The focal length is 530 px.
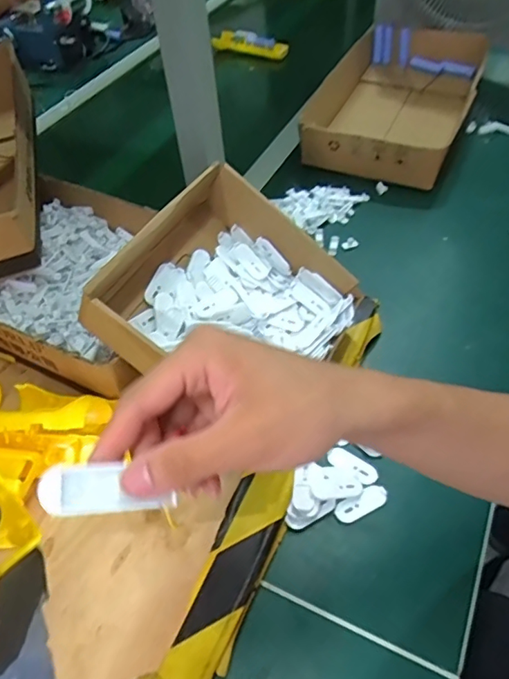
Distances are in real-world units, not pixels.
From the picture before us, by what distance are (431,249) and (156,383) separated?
0.56m

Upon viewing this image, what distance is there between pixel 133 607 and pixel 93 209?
18.76 inches

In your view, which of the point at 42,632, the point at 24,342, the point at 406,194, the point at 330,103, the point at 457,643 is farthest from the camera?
the point at 330,103

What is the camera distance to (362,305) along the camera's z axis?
613 millimetres

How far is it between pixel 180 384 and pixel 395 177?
63.9 centimetres

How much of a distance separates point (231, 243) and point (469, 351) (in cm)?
29.4

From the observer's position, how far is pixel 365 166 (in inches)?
31.20

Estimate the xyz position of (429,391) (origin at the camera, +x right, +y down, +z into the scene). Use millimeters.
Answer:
(98, 29, 295)

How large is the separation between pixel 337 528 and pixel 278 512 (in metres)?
0.05

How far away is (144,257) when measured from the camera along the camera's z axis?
0.51m

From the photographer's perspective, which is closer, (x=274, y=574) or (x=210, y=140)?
(x=274, y=574)

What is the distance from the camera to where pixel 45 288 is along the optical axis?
0.59m

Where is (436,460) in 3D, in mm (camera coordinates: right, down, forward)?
(110, 74, 320)

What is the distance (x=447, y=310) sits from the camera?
613mm

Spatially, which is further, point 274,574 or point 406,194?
point 406,194

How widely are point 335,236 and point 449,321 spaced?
0.20 m

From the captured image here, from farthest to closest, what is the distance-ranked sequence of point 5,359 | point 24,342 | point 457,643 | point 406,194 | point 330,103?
point 330,103
point 406,194
point 5,359
point 24,342
point 457,643

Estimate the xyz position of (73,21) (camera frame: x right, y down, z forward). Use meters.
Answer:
(-0.382, -0.672, 1.116)

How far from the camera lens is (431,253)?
696 millimetres

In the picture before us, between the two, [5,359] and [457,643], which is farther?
[5,359]

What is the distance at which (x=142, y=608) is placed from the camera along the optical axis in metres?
0.42

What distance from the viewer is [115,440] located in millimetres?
241

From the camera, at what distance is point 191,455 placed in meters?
0.23
